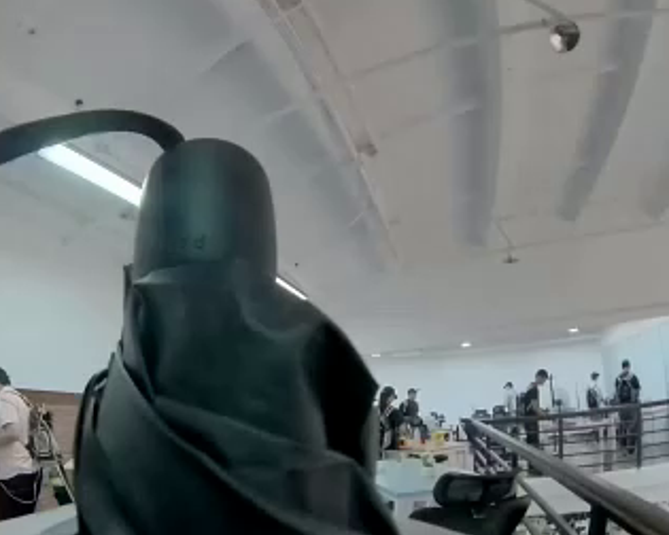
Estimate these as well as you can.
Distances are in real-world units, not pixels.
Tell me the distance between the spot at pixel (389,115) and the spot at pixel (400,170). 752 millimetres
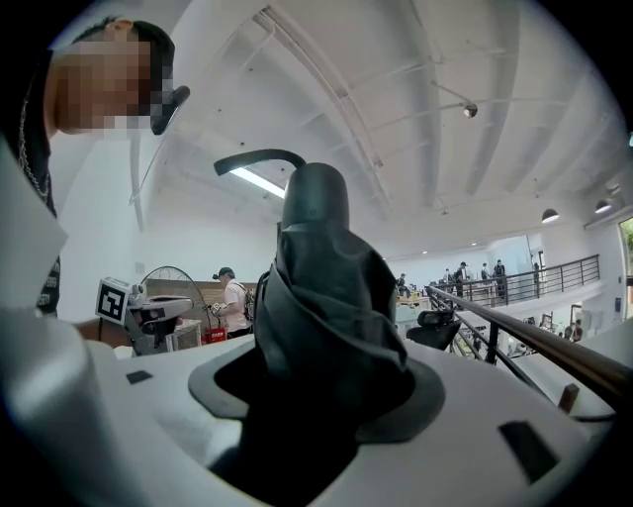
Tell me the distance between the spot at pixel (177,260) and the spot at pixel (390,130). 4055 millimetres
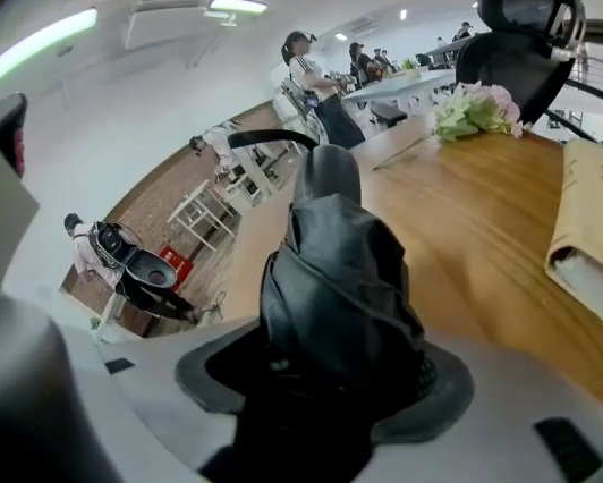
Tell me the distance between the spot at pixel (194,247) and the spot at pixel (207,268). 751 millimetres
